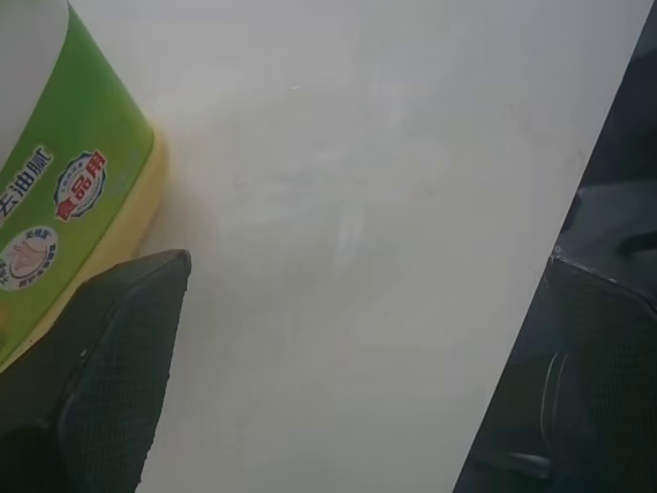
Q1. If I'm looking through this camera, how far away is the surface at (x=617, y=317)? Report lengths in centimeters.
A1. approximately 7.9 centimeters

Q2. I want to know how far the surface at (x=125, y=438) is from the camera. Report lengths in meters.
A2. approximately 0.072 meters

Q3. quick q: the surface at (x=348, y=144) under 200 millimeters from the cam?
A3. no

